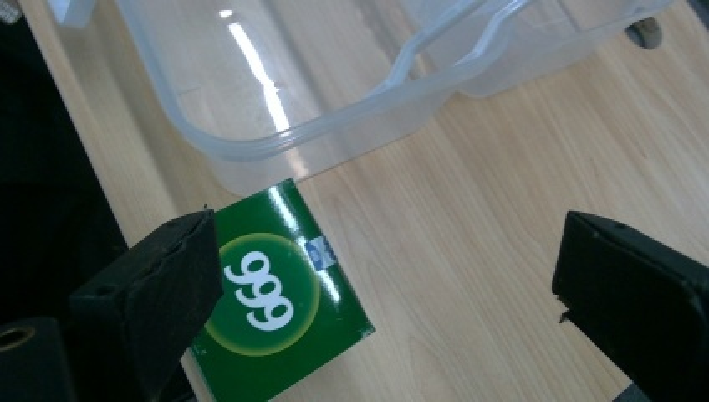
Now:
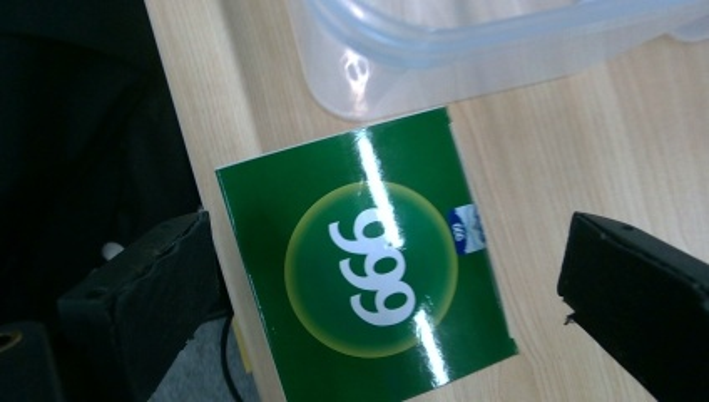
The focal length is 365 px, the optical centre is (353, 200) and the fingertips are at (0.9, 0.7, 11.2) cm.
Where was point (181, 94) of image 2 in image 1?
[118, 204]
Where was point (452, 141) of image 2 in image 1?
[301, 197]
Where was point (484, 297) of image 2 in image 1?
[341, 296]
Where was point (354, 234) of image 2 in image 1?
[242, 271]
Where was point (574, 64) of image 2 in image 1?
[411, 125]
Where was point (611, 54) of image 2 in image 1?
[436, 113]
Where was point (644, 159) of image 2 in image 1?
[482, 181]
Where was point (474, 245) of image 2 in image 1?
[327, 262]
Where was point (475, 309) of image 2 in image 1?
[337, 306]
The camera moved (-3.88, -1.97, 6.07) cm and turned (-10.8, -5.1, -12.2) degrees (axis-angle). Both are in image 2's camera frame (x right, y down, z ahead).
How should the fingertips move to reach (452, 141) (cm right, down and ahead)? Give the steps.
Match in image 1: (301, 197)
Lens distortion: small
With the camera's turn undone = (301, 197) rotated by (10.8, 5.1, 12.2) degrees = (342, 120)
Parallax in x = 342 − 452 = -110 px
Pixels from centre = 342 − 353 = -11 px
Depth = (focal length × move right − pixels from centre × move ahead) ÷ parallax = (365 × (-3.88) − (-11) × 6.07) ÷ (-110) = (-1416.2 − (-66.77)) ÷ (-110) = -1349.43 ÷ (-110) = 12.3 cm
Right of the camera = (x − centre x) × depth ÷ focal length = (452 − 353) × 12.3 ÷ 365 = 3.3 cm
Down from the camera = (y − centre y) × depth ÷ focal length = (141 − 200) × 12.3 ÷ 365 = -2.0 cm
From the fingertips = (right, down, depth) − fingertips = (3.3, -2.0, 12.3) − (0.9, 0.7, 11.2) = (2.4, -2.7, 1.1) cm
Would closing now pinch that exact spot? no
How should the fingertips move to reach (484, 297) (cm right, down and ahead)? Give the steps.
Match in image 1: (341, 296)
Lens distortion: small
With the camera's turn undone = (341, 296) rotated by (10.8, 5.1, 12.2) degrees = (361, 224)
Parallax in x = 361 − 484 = -123 px
Pixels from centre = 361 − 353 = 8 px
Depth = (focal length × move right − pixels from centre × move ahead) ÷ parallax = (365 × (-3.88) − 8 × 6.07) ÷ (-123) = (-1416.2 − 48.56) ÷ (-123) = -1464.76 ÷ (-123) = 11.9 cm
Right of the camera = (x − centre x) × depth ÷ focal length = (484 − 353) × 11.9 ÷ 365 = 4.3 cm
Down from the camera = (y − centre y) × depth ÷ focal length = (297 − 200) × 11.9 ÷ 365 = 3.2 cm
From the fingertips = (right, down, depth) − fingertips = (4.3, 3.2, 11.9) − (0.9, 0.7, 11.2) = (3.4, 2.5, 0.7) cm
Would closing now pinch that exact spot? no
